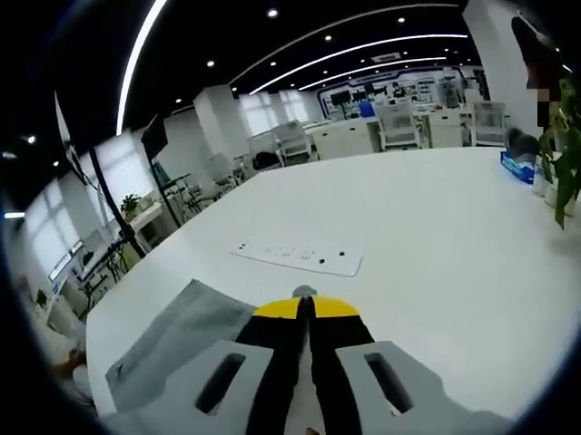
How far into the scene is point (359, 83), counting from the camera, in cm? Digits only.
519.3
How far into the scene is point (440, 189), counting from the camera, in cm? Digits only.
35.0
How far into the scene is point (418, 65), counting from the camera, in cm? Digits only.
411.6
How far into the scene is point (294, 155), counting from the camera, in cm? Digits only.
271.4
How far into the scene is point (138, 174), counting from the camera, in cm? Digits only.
330.6
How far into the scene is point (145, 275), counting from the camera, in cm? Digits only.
43.0
